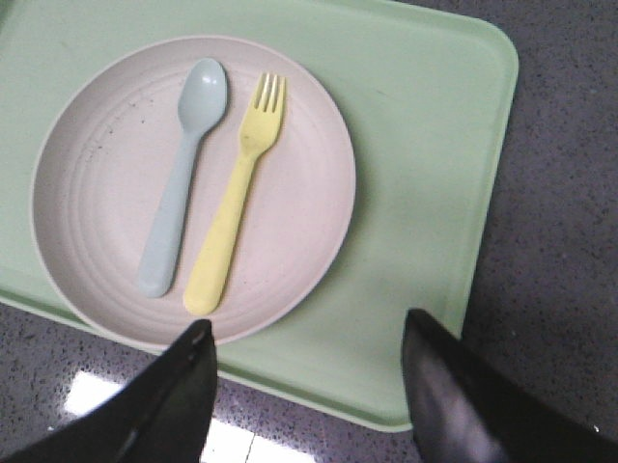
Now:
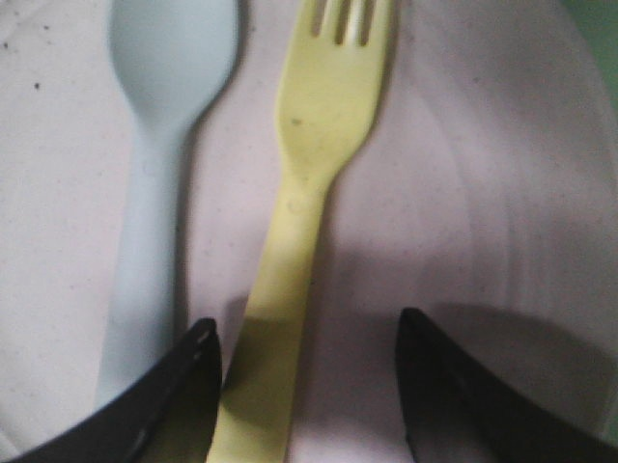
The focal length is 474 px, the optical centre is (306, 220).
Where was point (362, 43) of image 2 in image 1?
[273, 112]
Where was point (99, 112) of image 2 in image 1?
[167, 131]
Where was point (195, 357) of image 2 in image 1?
on the gripper
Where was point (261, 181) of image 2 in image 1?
[230, 159]
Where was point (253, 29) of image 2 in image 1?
[233, 105]
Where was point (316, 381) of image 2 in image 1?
[244, 243]
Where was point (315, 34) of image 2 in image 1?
[256, 107]
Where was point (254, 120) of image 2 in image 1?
[230, 137]
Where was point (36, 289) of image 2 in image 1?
[126, 200]
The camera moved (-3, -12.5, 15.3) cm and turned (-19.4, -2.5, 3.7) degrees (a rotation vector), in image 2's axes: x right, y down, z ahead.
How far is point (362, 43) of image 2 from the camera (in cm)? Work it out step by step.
Match in image 1: (273, 112)
Lens distortion: small
Corrected for the turn = (273, 112) rotated by (19.4, 2.5, -3.7) degrees = (277, -76)
Parallax in y = -76 - 43 = -119 px
Pixels from centre = -76 - 220 = -296 px
Depth = (focal length * move down - pixels from centre * move ahead) / parallax = (474 * (-12.5) - (-296) * 15.3) / (-119) = (-5925 - (-4528.8)) / (-119) = -1396.2 / (-119) = 11.7 cm
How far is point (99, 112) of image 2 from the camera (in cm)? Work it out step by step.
Match in image 1: (167, 131)
Lens distortion: small
Corrected for the turn = (167, 131) rotated by (19.4, 2.5, -3.7) degrees = (161, -41)
Parallax in y = -41 - 112 = -153 px
Pixels from centre = -41 - 220 = -261 px
Depth = (focal length * move down - pixels from centre * move ahead) / parallax = (474 * (-12.5) - (-261) * 15.3) / (-153) = (-5925 - (-3993.3)) / (-153) = -1931.7 / (-153) = 12.6 cm
